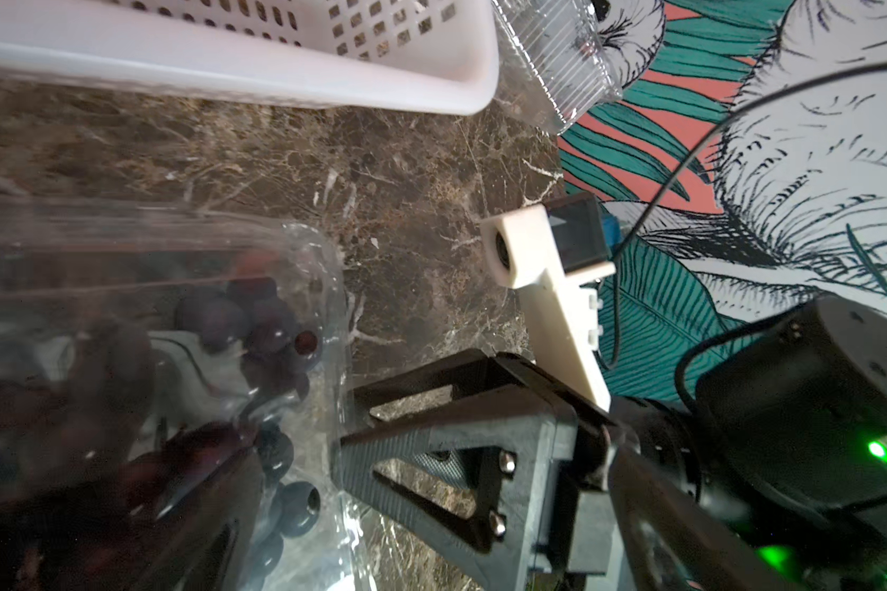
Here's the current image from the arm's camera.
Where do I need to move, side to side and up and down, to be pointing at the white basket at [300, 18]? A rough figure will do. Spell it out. Left by eight centimetres, up by eleven centimetres.
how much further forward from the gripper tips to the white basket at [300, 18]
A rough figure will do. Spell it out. Nineteen centimetres.
